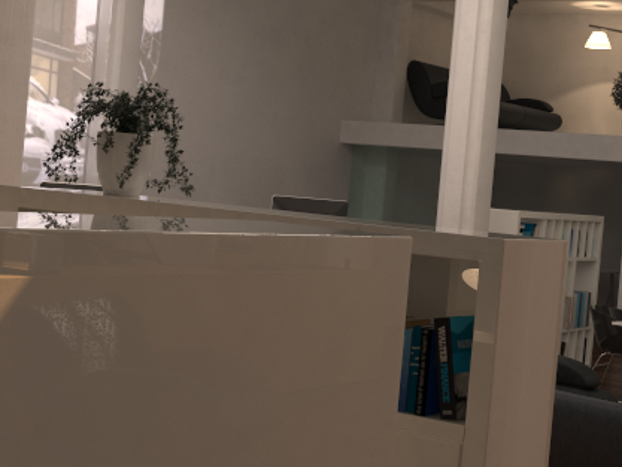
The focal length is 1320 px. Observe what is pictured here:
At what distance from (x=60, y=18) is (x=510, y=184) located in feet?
36.3

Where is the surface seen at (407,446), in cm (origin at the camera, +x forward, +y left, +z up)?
(460, -34, -74)

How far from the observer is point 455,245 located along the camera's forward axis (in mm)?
4516

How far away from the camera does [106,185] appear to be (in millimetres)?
5679

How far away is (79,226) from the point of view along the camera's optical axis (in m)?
2.87

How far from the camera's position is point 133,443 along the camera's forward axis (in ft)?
9.62

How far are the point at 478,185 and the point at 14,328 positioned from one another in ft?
34.6

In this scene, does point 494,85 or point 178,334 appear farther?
point 494,85

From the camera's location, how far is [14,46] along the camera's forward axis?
7723 mm

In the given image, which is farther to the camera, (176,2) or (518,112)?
(518,112)

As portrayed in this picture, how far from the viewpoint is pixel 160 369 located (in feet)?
9.79

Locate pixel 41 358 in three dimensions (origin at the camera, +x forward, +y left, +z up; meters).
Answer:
(2.67, 0.54, -0.25)

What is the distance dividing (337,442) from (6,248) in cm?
138

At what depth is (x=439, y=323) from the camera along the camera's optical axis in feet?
15.0

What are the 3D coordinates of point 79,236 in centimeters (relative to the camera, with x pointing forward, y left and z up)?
(272, 48, -1)

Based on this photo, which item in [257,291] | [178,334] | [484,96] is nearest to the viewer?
[178,334]

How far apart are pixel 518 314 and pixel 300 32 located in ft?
48.8

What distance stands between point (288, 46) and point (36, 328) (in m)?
16.5

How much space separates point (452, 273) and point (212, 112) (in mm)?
12776

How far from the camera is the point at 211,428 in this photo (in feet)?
10.4

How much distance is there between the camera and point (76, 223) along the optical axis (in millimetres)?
2990

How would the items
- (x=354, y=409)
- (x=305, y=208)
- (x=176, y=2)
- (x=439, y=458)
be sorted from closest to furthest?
1. (x=354, y=409)
2. (x=439, y=458)
3. (x=305, y=208)
4. (x=176, y=2)

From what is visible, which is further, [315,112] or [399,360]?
[315,112]
